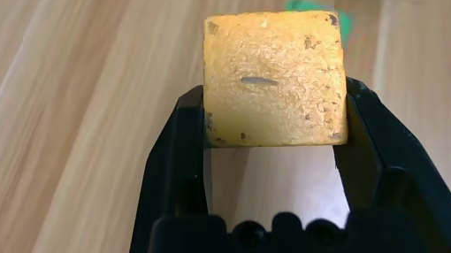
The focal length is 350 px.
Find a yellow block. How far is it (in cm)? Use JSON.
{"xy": [276, 79], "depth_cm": 10.8}
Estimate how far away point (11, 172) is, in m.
0.27
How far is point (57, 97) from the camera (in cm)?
29.6
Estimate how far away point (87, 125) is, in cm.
28.4
